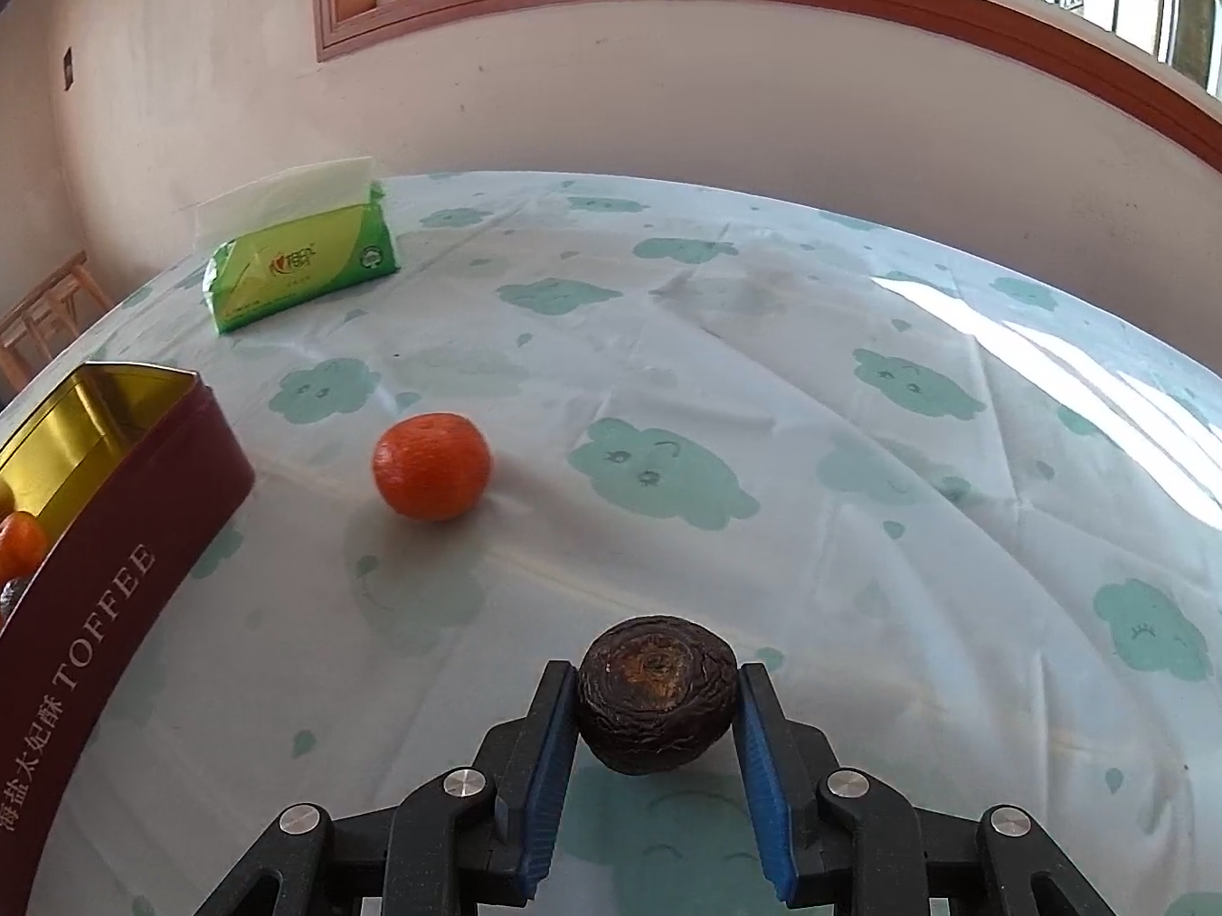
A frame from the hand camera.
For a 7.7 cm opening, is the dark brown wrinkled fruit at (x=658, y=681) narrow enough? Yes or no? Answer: Yes.
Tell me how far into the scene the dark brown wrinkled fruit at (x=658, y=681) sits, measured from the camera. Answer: Approximately 10.9 cm.
